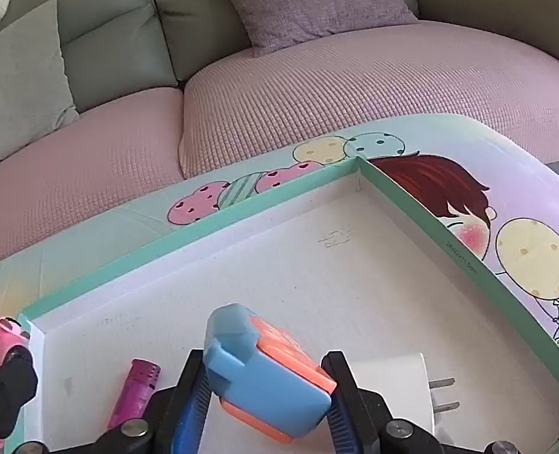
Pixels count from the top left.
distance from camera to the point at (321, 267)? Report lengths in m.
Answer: 0.229 m
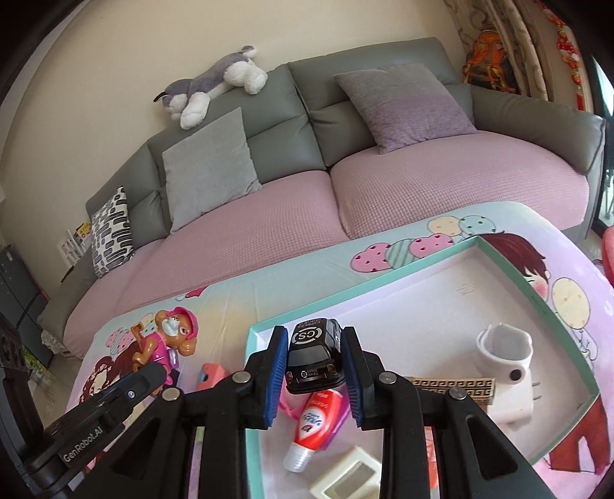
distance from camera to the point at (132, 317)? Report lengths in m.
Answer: 0.444 m
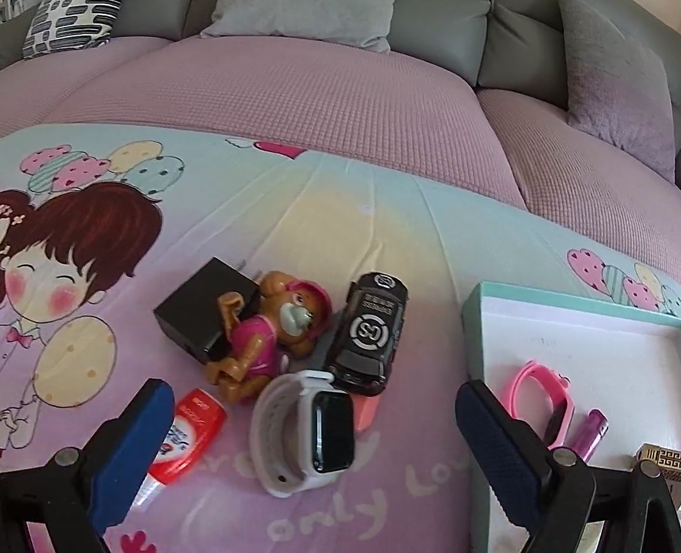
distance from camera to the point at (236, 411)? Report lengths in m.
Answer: 0.173 m
